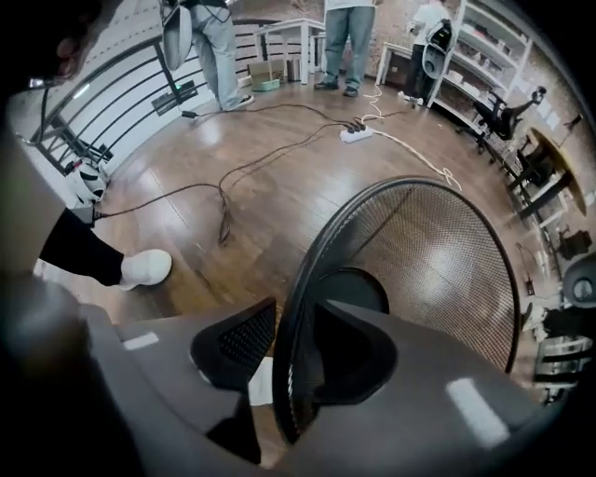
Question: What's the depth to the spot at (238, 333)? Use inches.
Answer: Somewhere near 2.4 inches.

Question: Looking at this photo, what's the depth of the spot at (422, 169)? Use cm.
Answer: That's 46.3 centimetres.

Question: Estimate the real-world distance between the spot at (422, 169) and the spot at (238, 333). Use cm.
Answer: Roughly 78.5 centimetres in a straight line.

